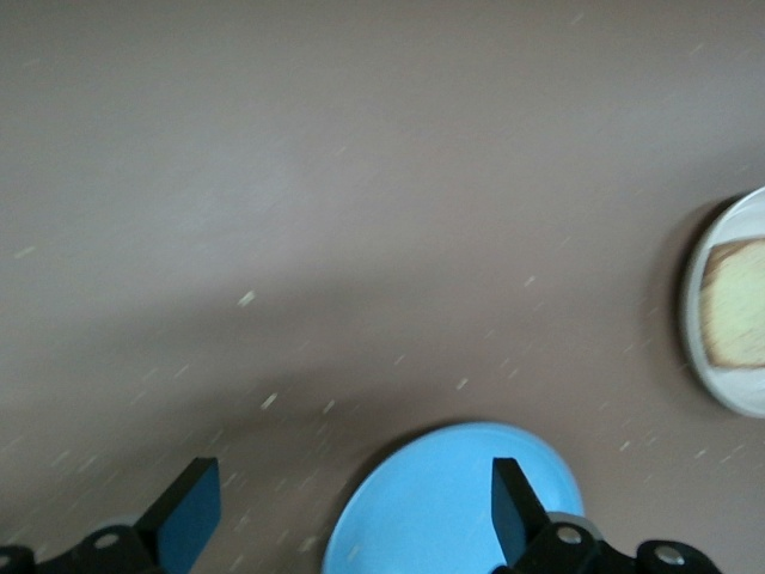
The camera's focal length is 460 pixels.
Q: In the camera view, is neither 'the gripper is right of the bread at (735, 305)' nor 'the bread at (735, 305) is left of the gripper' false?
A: No.
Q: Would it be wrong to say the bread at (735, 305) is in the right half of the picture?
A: No.
